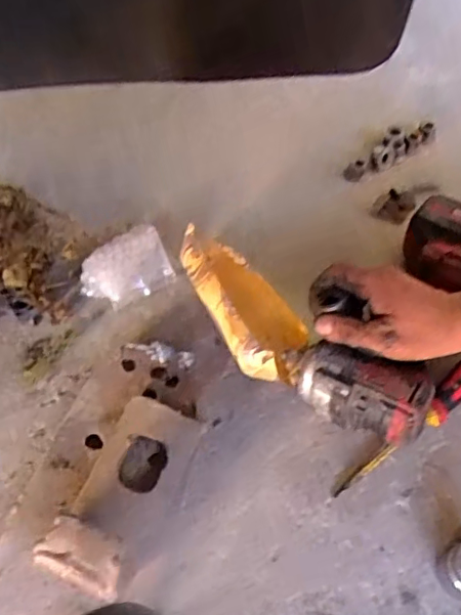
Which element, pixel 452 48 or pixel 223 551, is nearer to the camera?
pixel 223 551

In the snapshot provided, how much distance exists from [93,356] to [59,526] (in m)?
0.188

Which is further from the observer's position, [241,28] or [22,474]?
[22,474]

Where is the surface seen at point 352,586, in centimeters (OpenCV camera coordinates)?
(9.9, 22.4, 46.3)

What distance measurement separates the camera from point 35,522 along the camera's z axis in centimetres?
48.2

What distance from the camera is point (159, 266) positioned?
629 millimetres

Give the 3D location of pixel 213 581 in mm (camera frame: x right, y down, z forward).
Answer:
(-13, 221, 466)

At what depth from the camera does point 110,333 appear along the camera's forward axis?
0.590 metres

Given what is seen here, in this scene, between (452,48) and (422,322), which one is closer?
(422,322)

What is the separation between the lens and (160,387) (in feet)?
1.803

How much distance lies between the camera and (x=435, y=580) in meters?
0.462

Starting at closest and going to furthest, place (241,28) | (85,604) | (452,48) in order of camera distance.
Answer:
(241,28) < (85,604) < (452,48)

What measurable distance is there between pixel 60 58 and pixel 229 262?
29.3 centimetres

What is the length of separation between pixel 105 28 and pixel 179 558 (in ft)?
1.304

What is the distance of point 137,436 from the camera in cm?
51.5

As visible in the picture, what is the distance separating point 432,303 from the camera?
482 mm

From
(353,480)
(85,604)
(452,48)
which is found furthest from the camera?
(452,48)

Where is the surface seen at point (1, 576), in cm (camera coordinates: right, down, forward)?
(-18.0, 21.2, 46.0)

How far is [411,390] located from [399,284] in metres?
0.089

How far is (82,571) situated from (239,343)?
0.737 ft

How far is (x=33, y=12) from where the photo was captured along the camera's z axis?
336 millimetres

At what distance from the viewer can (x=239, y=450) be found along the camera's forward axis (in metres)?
0.527

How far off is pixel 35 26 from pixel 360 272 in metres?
0.307
